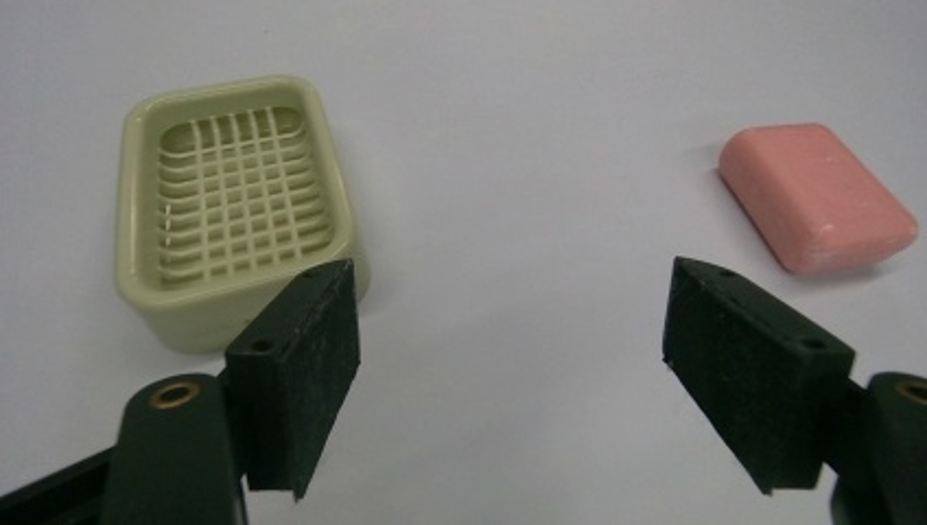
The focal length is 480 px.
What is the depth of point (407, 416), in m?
0.173
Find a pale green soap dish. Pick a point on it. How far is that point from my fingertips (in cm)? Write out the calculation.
Where the fingertips would meet: at (504, 294), depth ≈ 11.4 cm
Pale green soap dish: at (237, 215), depth ≈ 20.5 cm
Forward = object depth - fingertip depth = 20.5 - 11.4 = 9.1 cm
Right of the fingertips ≈ -10.8 cm
Down from the fingertips ≈ -2.8 cm
Distance = sqrt(forward^2 + right^2 + down^2) = sqrt(9.1^2 + (-10.8)^2 + (-2.8)^2) = 14.4 cm
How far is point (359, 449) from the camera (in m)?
0.166
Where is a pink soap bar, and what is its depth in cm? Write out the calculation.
Position in the image: (836, 224)
Edge pixels: (744, 132), (869, 263)
Span in the image = sqrt((869 - 744)^2 + (263 - 132)^2) = 181 px
Actual span ≈ 8.1 cm
Depth = focal length * actual span / span in the image = 480 * 8.1 / 181 = 21.5 cm
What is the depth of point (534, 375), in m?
0.185
